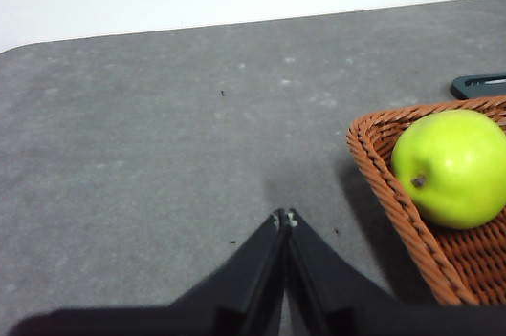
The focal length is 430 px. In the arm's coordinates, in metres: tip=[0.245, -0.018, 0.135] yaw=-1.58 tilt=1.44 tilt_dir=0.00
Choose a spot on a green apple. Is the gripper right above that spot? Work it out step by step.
Green apple: at (456, 167)
Where the gripper would land: below the image
Offset right in the image ≈ 0.093 m
Offset up in the image ≈ 0.113 m
Image right, in the arm's axes = (cos(yaw), sin(yaw)) = (cos(-1.58), sin(-1.58)) = (-0.009, -1.000)
Image up, in the arm's axes = (-sin(yaw), cos(yaw)) = (1.000, -0.009)
Move = offset right × image right + offset up × image up = 0.093 × (-0.009, -1.000) + 0.113 × (1.000, -0.009) = (0.112, -0.094) m
Goal = tip + move = (0.245, -0.018) + (0.112, -0.094) = (0.357, -0.112) m
Distance to move = √(0.112² + (-0.094)²) = 0.146 m
Lined up (within 0.02 m)? 0.146 ≥ 0.02, so no
